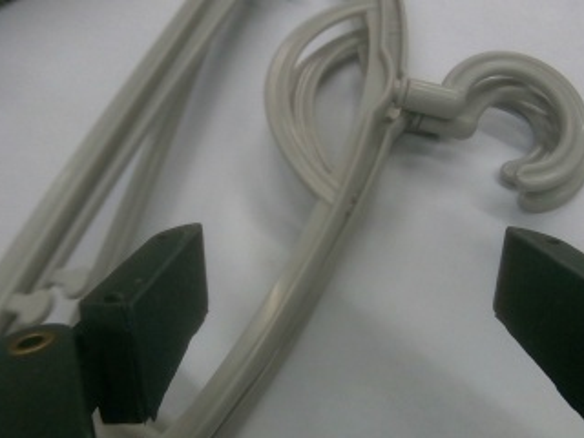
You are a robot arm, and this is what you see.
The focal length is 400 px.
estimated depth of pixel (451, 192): 0.17 m
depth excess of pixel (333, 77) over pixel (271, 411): 0.08 m
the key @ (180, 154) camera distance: Not in the image
